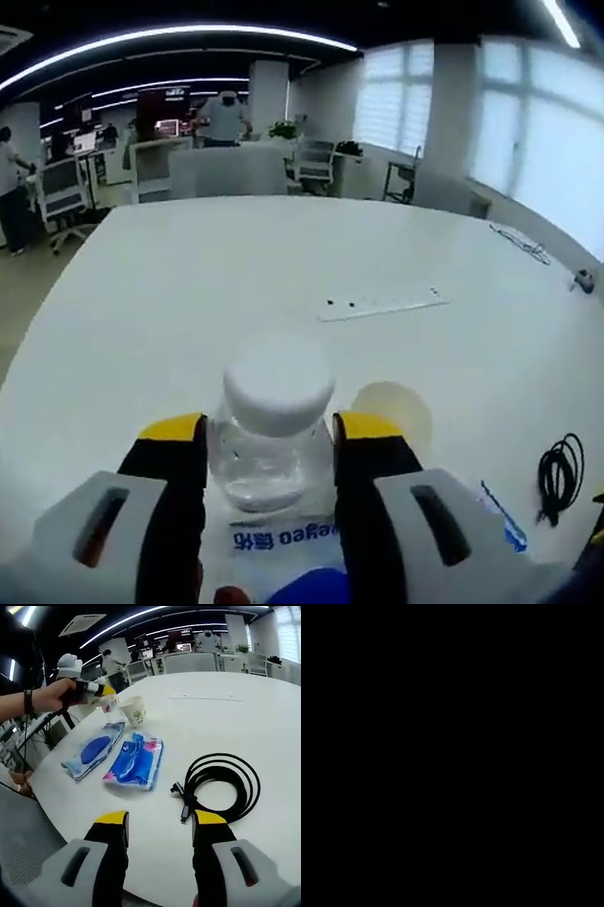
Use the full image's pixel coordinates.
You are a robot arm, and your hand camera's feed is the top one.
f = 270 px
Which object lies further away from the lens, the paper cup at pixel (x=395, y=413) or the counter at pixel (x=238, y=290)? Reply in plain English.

Between the counter at pixel (x=238, y=290) and the paper cup at pixel (x=395, y=413), the one that lies farther from the camera is the counter.

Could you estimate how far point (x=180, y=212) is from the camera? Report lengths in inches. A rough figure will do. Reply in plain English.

Along the camera's viewing axis, point (x=180, y=212) is 25 inches out.

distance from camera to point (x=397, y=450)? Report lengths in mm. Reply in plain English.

Looking through the camera, point (x=397, y=450) is about 75 millimeters away.

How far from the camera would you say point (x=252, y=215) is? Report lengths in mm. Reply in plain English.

The distance between the lens and point (x=252, y=215) is 652 millimeters.

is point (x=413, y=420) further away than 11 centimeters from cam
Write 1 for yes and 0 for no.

1

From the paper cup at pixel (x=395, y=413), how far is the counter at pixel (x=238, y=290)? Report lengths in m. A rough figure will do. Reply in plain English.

distance from the paper cup at pixel (x=395, y=413) to the counter at pixel (x=238, y=290) is roughly 0.29 meters

